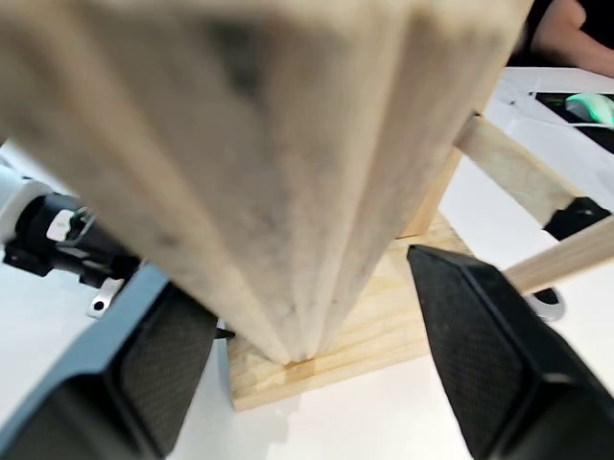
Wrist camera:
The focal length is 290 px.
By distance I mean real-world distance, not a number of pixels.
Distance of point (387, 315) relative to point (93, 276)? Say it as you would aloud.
twenty-one centimetres
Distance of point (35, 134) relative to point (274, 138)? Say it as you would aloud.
four centimetres
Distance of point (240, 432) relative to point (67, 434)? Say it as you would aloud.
nineteen centimetres
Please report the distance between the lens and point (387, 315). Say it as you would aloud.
twenty-four centimetres
